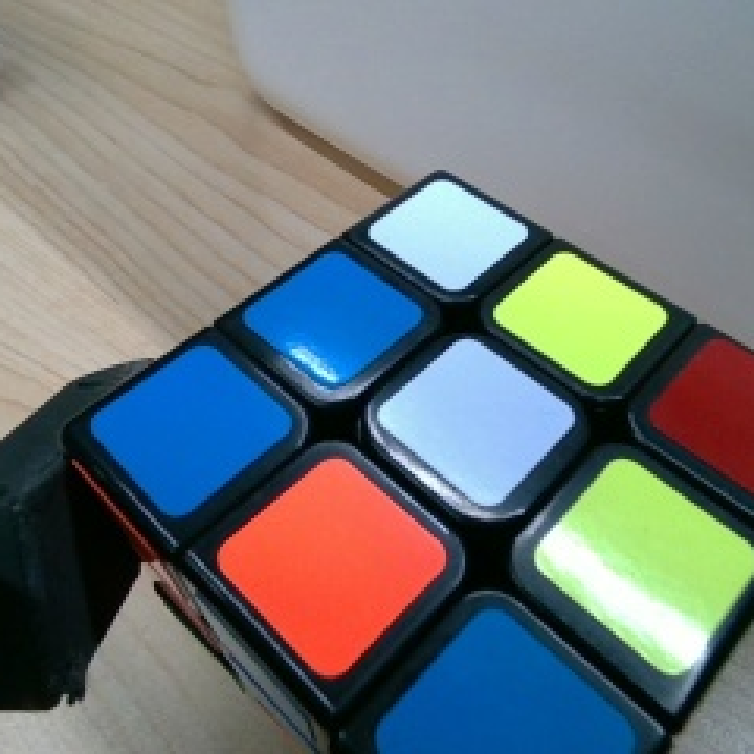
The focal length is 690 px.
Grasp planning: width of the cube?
1.8 cm

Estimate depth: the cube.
6.9 cm

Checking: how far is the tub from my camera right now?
12.1 cm

